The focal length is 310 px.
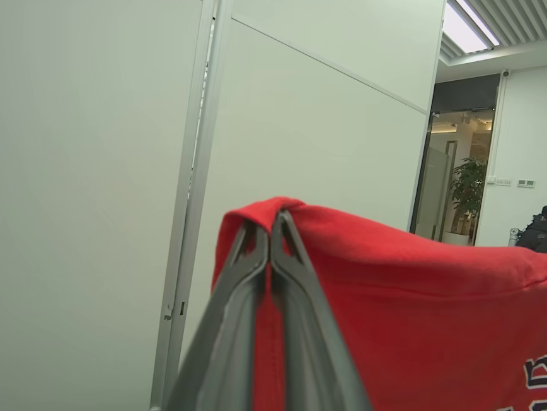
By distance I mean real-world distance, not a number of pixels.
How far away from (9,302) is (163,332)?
28.9 cm

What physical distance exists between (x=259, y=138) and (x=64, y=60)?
0.414 meters

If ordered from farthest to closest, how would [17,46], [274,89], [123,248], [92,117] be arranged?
1. [274,89]
2. [123,248]
3. [92,117]
4. [17,46]

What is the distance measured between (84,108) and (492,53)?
3.200 meters

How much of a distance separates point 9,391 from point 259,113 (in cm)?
74.1

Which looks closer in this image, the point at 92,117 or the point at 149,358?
the point at 92,117

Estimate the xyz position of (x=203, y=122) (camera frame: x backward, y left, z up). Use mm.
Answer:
(-654, 150, 177)

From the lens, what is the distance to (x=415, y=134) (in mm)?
1118

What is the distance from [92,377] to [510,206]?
11.479 ft

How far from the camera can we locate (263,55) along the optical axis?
72.6 centimetres

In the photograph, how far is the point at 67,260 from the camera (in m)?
0.534

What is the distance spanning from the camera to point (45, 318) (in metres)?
0.527

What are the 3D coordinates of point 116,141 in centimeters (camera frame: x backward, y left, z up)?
(-55.1, 28.8, 11.6)

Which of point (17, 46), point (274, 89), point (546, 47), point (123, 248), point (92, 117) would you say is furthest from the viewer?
point (546, 47)

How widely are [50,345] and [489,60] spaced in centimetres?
344.4

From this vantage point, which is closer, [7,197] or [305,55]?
[7,197]

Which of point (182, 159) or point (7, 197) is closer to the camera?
point (7, 197)

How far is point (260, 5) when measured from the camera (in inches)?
27.21

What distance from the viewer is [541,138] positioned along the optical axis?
8.597 feet

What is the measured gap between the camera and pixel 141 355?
0.637 metres

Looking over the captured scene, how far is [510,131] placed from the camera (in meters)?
2.796

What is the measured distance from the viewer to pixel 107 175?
55.1cm

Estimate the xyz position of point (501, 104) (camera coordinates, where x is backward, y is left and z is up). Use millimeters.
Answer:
(-2828, -2059, 913)
